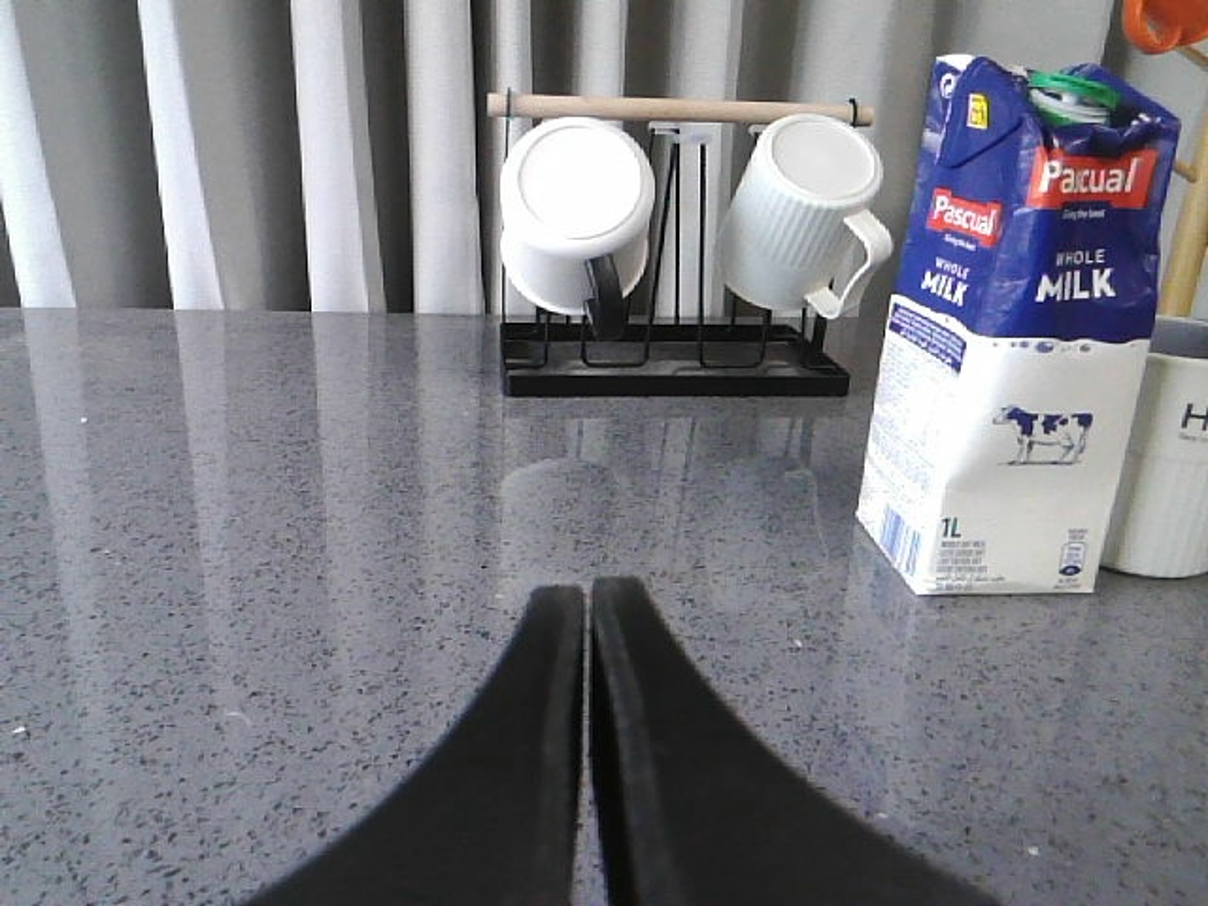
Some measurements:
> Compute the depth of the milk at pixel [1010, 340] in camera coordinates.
32.8 cm
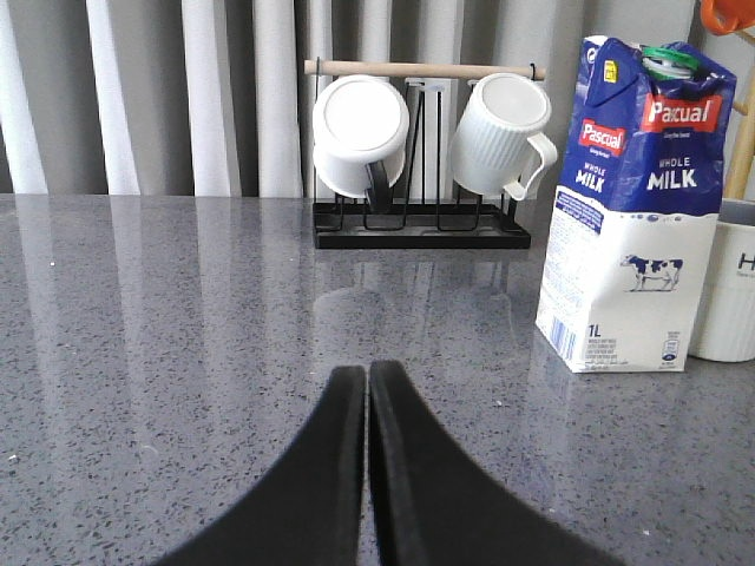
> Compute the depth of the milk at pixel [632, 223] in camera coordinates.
33.1 cm
